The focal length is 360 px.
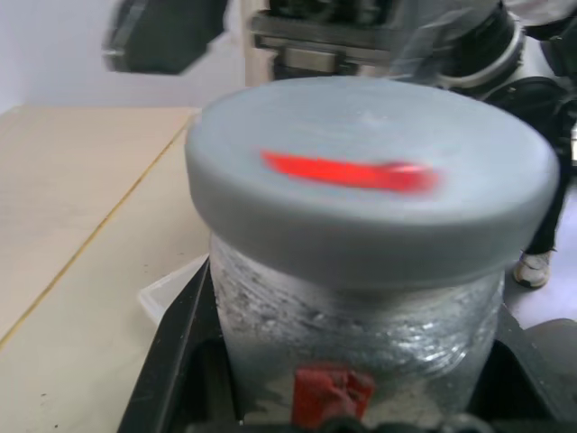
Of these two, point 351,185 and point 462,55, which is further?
point 462,55

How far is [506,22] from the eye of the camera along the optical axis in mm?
241

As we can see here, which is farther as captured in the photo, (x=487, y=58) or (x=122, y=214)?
(x=122, y=214)

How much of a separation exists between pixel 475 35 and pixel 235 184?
262 mm

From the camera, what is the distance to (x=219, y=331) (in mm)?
63

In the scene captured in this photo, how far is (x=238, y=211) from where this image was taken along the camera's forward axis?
2.43 inches

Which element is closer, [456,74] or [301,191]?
[301,191]

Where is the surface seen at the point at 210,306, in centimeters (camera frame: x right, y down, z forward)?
(-1.5, 1.6, 6.6)

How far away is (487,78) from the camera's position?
25.5cm

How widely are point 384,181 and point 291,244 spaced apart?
1.9cm

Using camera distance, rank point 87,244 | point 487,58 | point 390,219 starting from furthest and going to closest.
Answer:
point 87,244
point 487,58
point 390,219

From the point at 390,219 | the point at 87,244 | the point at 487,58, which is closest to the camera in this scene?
the point at 390,219

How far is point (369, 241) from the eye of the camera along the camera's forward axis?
5.6 cm

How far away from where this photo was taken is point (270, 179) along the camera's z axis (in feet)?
0.199

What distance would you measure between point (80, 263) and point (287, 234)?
0.339 m

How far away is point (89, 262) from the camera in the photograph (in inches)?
13.12

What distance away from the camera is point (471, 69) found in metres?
0.254

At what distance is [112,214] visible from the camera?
0.395 m

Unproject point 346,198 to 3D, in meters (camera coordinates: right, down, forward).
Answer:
(0.009, -0.003, 0.058)

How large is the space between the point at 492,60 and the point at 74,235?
1.337 ft

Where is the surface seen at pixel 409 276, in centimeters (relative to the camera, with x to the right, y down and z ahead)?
(2.0, 1.0, 5.8)

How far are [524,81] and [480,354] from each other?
0.269m

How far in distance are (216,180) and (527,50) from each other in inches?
11.65
